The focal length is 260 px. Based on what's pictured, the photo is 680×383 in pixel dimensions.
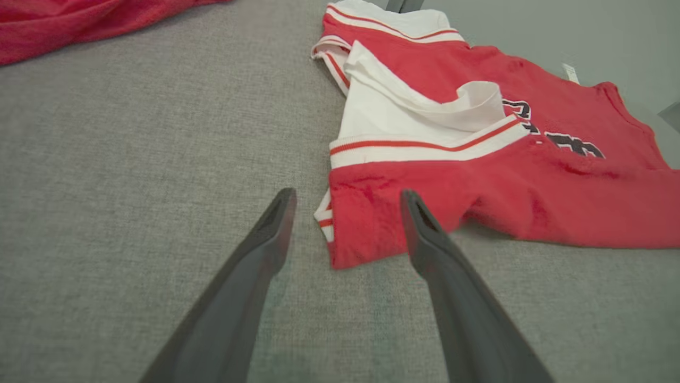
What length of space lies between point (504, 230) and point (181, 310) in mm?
173

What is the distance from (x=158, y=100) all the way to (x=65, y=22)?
7.3 centimetres

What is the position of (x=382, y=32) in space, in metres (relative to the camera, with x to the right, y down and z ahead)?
(0.040, -0.141, 0.241)

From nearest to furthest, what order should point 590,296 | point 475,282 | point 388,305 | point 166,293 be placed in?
point 475,282, point 166,293, point 388,305, point 590,296

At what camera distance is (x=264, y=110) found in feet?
0.539

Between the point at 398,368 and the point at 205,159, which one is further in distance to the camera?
the point at 205,159

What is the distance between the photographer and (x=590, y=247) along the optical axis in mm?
179

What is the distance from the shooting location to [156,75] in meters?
0.158

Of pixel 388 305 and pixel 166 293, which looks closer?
pixel 166 293

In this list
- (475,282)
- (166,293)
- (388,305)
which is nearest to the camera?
(475,282)

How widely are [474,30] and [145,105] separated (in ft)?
2.354

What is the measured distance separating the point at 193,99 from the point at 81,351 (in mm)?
132

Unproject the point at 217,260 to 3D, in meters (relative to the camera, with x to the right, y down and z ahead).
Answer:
(-0.055, 0.035, 0.116)

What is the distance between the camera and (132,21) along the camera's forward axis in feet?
0.551

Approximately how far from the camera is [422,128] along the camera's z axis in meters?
0.174

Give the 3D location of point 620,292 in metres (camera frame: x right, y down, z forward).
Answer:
(0.195, 0.077, 0.168)

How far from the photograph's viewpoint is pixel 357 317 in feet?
0.393

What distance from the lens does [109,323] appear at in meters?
0.096

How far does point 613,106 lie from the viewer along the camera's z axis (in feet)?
1.074

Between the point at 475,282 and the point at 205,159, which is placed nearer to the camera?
the point at 475,282

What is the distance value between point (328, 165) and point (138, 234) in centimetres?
9.8

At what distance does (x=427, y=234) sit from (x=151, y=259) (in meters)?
0.114

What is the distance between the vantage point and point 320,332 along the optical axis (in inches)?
4.46
